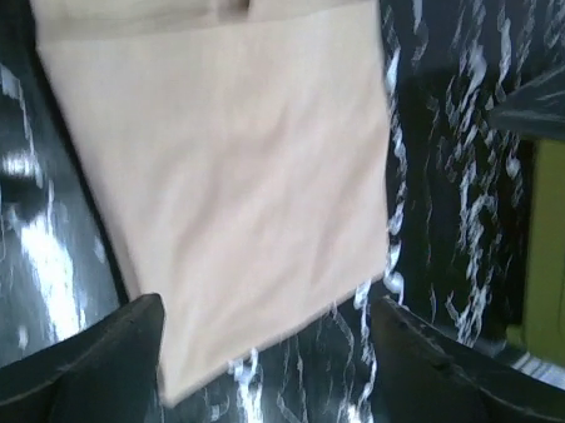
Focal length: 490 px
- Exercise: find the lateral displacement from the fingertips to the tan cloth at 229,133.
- 1.0in to the left.
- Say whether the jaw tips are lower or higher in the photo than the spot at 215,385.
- Higher.
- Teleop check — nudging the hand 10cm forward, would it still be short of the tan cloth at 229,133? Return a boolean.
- true
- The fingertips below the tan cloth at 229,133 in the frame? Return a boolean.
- True.
